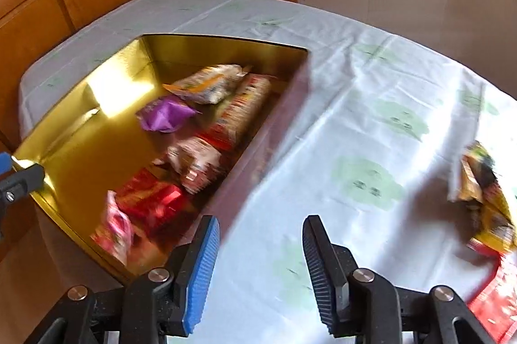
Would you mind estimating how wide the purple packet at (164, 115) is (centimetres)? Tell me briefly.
About 5 cm across.
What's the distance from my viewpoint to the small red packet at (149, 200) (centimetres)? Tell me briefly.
Estimated at 21 cm.
